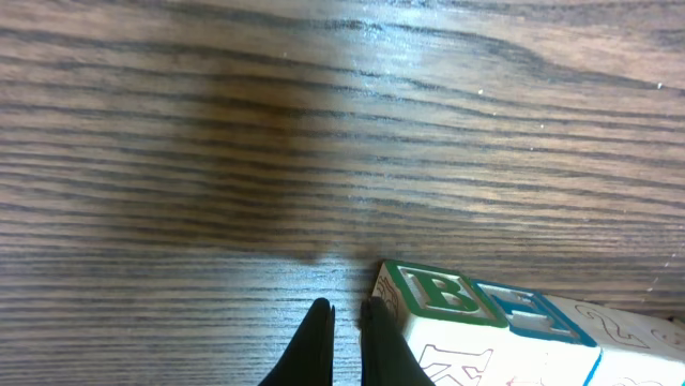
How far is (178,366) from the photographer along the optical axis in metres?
0.115

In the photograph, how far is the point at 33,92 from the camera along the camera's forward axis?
3.43 inches

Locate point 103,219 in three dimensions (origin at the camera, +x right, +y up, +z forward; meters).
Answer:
(-0.069, -0.007, 0.098)

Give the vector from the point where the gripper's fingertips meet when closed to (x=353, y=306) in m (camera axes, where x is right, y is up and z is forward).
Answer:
(0.004, -0.004, 0.021)

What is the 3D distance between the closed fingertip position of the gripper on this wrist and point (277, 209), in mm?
36

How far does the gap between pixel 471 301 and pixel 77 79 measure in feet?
0.394

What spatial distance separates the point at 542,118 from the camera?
0.105 metres

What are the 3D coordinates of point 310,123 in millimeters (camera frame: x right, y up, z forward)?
(-9, 20, 97)

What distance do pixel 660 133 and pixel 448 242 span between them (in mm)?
76

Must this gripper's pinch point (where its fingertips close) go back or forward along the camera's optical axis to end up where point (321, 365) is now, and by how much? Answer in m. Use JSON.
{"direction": "back", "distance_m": 0.028}

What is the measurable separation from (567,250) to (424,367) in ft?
0.226

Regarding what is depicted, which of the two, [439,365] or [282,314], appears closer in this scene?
[439,365]

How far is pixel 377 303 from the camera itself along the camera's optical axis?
0.086 metres

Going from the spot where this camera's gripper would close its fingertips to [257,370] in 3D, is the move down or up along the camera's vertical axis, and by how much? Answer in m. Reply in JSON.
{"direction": "down", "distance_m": 0.027}

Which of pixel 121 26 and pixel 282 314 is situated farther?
pixel 282 314

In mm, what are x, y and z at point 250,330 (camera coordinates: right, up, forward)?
(-31, -45, 115)

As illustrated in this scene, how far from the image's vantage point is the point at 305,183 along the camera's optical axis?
4.02 inches

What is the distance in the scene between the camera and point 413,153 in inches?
4.06

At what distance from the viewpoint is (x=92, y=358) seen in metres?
0.111

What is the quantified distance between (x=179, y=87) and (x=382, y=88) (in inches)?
2.14

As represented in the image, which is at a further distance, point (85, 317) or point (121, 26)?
point (85, 317)

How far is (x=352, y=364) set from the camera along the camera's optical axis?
12.3 cm

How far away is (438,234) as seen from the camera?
112 mm

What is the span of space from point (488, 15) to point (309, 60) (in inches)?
1.99

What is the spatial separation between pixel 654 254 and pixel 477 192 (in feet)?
0.248
